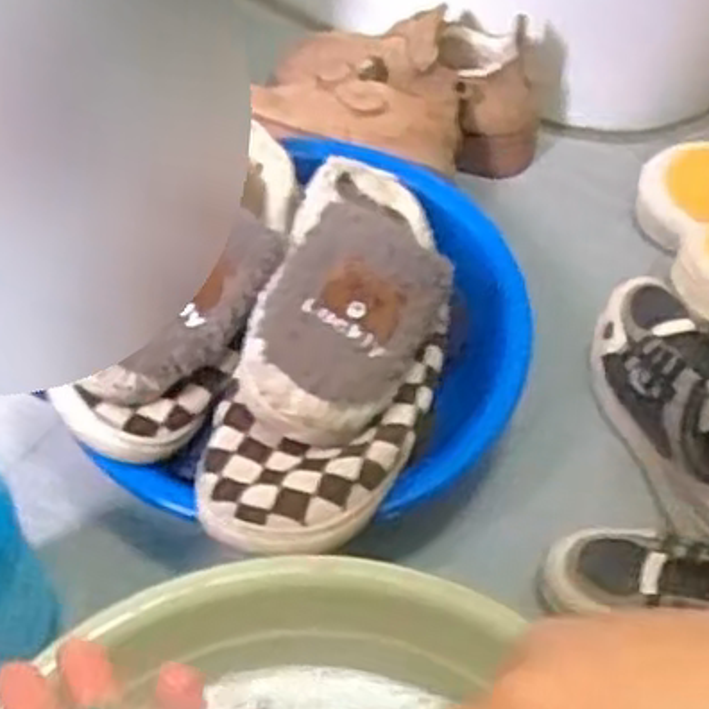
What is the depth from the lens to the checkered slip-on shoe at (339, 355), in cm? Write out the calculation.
Opposite edges: (396, 178), (257, 555)
Actual size across the line of sight ≈ 26.4 cm
Size in the image = √((396 - 257)² + (555 - 178)²) = 402 px
Focal length ≈ 1140 px
Depth = focal length · actual size / size in the image = 1140 · 26.4 / 402 = 74.9 cm
